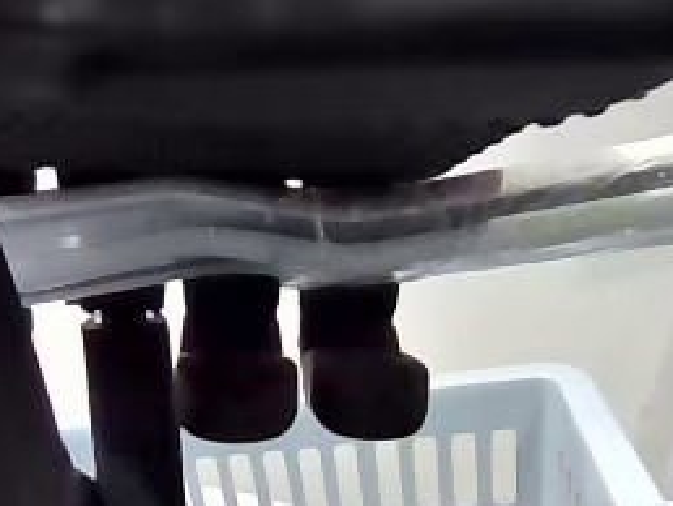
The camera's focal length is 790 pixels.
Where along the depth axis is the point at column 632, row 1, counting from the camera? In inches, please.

2.4

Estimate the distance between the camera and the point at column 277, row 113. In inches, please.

2.6

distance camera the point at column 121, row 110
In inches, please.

2.4

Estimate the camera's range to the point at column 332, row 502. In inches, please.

12.2

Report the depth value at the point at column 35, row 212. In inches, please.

3.2

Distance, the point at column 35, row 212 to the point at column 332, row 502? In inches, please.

9.9

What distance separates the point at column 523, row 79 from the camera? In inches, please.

2.6

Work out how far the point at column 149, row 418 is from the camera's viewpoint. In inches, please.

4.9

